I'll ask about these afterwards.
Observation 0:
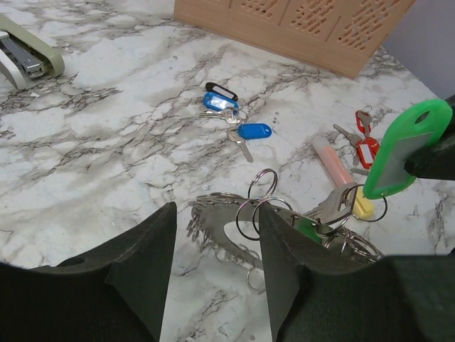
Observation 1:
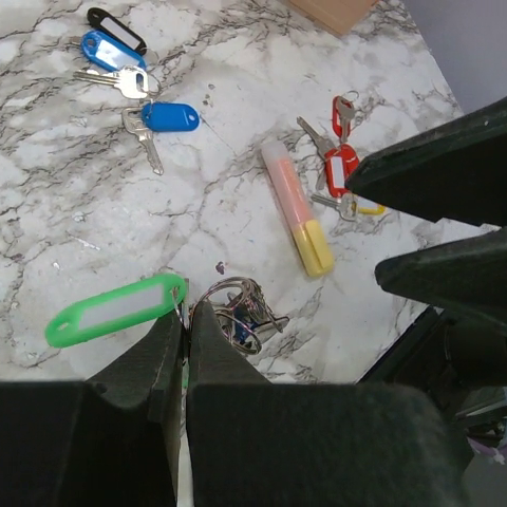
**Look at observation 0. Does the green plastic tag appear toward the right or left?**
Right

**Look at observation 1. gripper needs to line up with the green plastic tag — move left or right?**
Left

